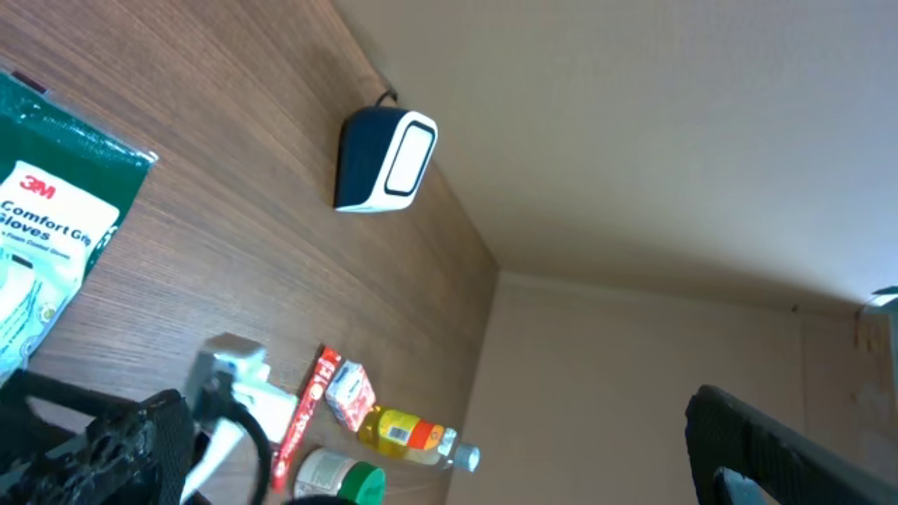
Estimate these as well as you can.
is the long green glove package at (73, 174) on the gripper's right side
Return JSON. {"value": false}
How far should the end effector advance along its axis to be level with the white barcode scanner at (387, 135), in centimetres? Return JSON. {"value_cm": 39.9}
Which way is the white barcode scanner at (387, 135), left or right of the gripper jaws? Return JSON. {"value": "left"}
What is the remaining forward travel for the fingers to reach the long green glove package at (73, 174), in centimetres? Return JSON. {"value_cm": 18.6}
